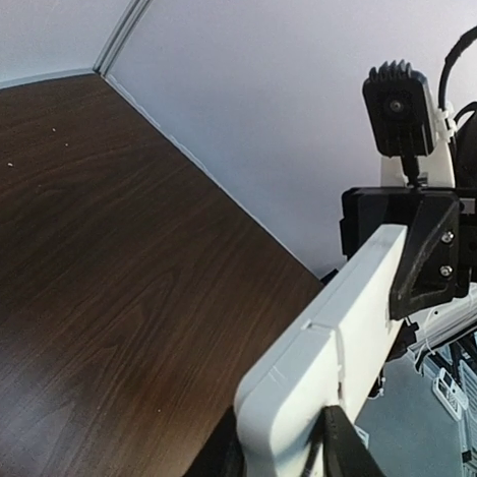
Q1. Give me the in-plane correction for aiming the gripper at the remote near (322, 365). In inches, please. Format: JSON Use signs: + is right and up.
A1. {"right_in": 0.4, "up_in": 0.9}

